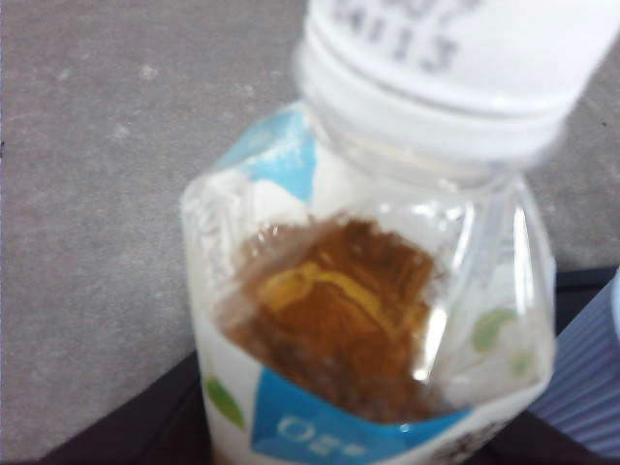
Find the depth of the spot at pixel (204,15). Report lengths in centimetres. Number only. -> 42.0
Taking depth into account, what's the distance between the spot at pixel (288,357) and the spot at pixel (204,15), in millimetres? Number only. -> 373
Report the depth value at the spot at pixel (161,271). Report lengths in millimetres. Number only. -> 258
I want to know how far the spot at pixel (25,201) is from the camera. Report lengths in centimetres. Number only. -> 27.8
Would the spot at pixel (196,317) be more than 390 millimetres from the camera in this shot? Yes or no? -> no
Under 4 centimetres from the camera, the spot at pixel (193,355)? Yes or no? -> no
